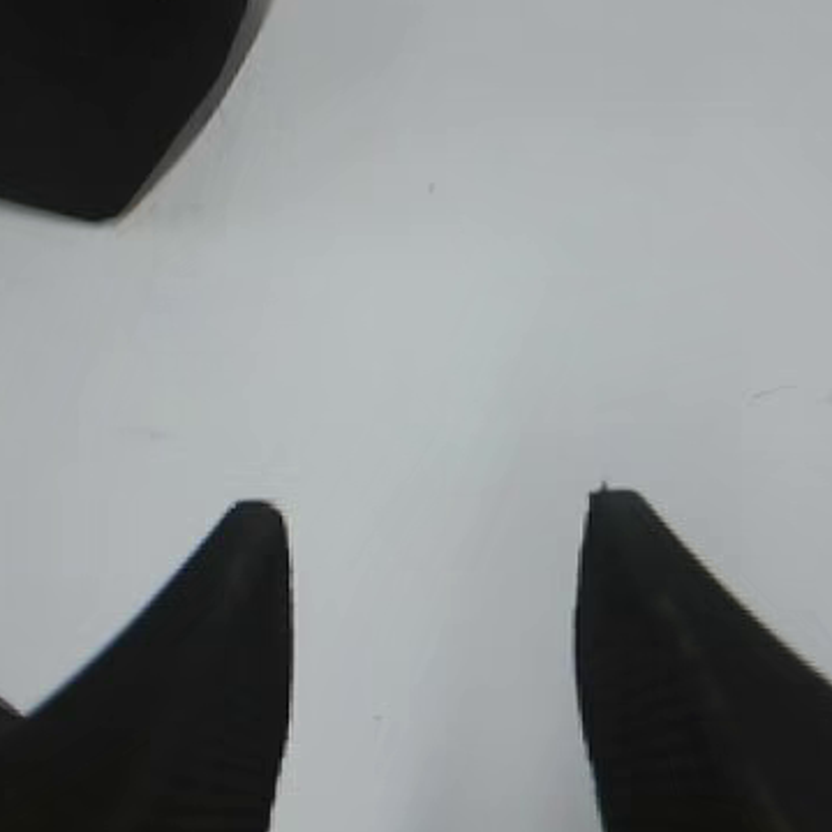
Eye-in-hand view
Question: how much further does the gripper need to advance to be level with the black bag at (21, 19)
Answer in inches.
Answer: 12.1 inches

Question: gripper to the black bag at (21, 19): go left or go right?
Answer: left

